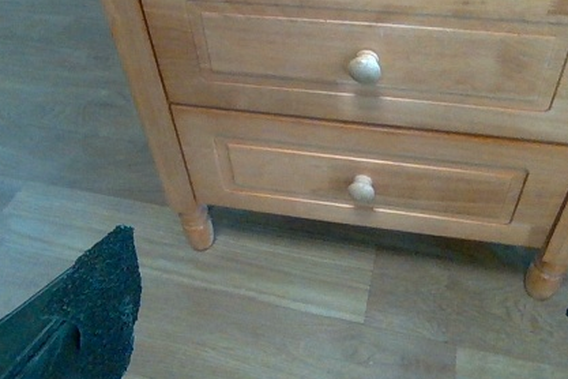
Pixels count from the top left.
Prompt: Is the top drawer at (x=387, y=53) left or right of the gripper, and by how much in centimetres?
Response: Around 5.4 centimeters to the right.

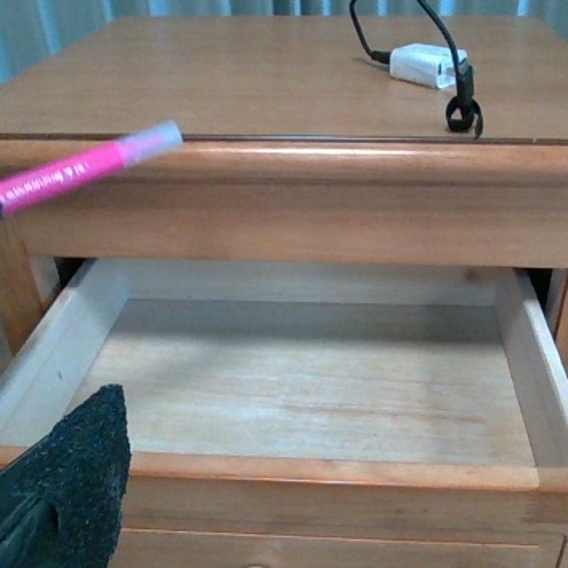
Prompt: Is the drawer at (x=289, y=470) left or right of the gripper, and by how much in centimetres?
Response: Around 2.4 centimeters to the left.

